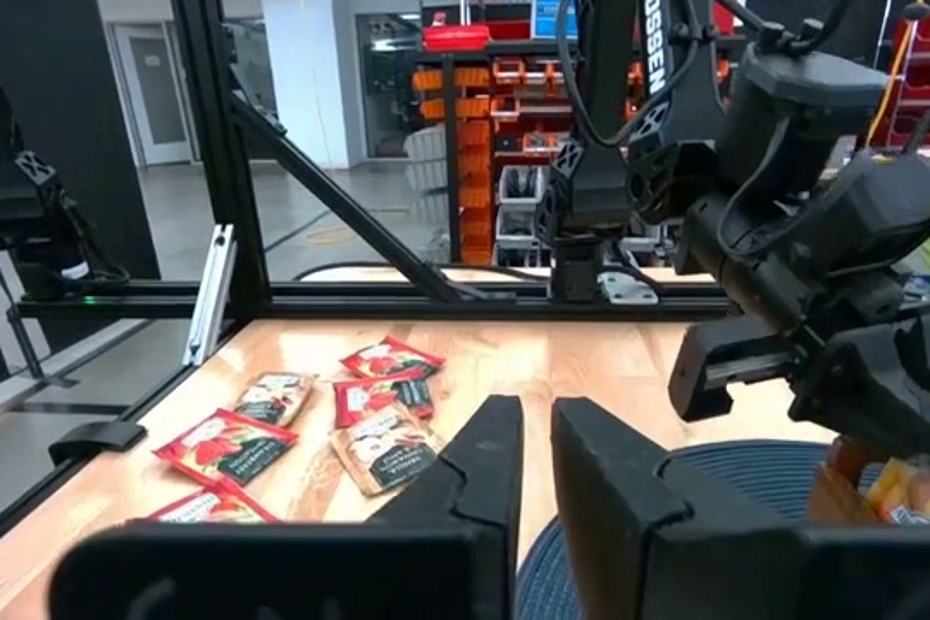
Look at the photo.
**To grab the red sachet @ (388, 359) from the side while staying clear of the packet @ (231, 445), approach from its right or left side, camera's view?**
right

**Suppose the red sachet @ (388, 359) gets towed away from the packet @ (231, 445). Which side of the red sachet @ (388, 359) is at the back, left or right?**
left

